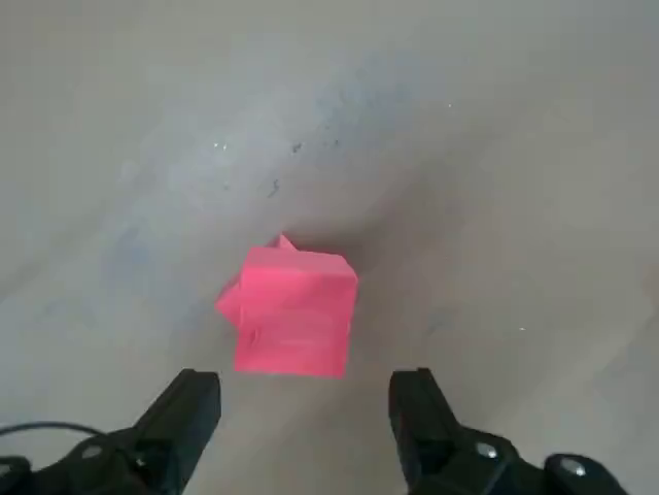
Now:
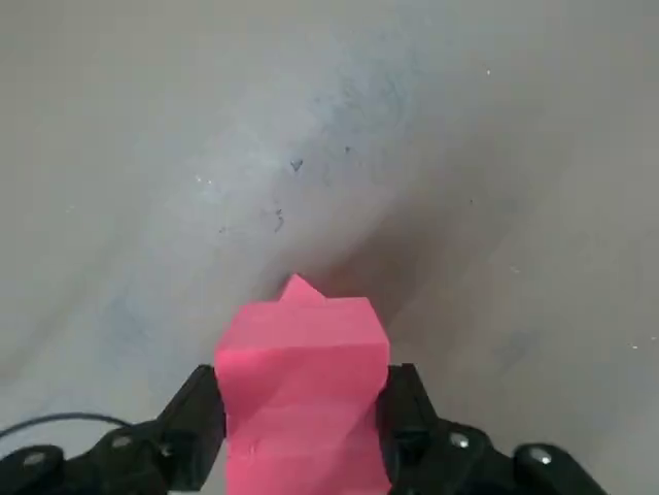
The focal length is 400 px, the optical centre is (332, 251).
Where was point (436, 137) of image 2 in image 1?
[404, 147]
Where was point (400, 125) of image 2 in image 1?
[379, 132]
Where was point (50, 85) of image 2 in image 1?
[106, 45]
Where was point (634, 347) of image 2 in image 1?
[525, 331]
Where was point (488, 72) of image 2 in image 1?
[451, 105]
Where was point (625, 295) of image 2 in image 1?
[524, 291]
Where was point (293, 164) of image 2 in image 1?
[293, 146]
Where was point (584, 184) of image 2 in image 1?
[507, 202]
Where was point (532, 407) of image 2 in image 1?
[445, 368]
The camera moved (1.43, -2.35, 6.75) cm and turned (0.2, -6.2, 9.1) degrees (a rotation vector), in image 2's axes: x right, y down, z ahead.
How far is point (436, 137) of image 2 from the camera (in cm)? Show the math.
In image 1: (404, 147)
Lens distortion: small
Corrected for the turn = (404, 147) rotated by (-0.2, 6.2, -9.1) degrees = (432, 132)
Parallax in y = 132 - 137 = -5 px, too small to triangulate
Depth ≈ 24.7 cm
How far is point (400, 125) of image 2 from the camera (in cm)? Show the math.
In image 1: (379, 132)
Lens distortion: small
Corrected for the turn = (379, 132) rotated by (-0.2, 6.2, -9.1) degrees = (404, 122)
Parallax in x = 404 - 400 = 4 px, too small to triangulate
Depth ≈ 24.5 cm
